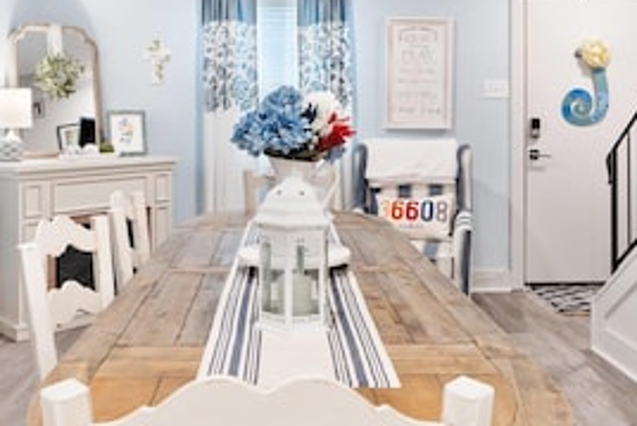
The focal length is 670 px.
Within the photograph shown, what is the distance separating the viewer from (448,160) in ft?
14.3

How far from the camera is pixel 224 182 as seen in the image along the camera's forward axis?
15.0ft

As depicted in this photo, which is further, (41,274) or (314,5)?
(314,5)

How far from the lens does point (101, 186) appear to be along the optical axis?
3.93 m

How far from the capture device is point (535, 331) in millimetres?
3991

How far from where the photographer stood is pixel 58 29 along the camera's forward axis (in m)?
4.17

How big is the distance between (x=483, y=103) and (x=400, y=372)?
3689 mm

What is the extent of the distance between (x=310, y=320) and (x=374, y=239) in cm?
106

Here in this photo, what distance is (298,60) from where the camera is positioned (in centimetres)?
450

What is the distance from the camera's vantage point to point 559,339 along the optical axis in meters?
3.88

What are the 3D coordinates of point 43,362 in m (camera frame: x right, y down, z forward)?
(-0.64, 0.34, 1.60)

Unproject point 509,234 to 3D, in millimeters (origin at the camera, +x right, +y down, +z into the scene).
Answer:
(1325, 120, 4833)

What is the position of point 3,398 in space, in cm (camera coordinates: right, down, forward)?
(-138, 79, 301)

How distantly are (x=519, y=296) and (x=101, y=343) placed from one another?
377cm

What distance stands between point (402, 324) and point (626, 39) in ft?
13.1

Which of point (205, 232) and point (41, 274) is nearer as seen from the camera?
point (41, 274)

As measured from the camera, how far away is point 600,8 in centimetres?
467

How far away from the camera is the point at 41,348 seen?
159 centimetres

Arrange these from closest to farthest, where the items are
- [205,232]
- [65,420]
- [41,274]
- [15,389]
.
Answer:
[65,420] → [41,274] → [205,232] → [15,389]

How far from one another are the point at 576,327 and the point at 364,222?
6.10 feet

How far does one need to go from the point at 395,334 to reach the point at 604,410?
1880mm

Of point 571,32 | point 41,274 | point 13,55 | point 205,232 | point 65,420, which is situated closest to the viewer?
point 65,420

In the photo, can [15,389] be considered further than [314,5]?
No
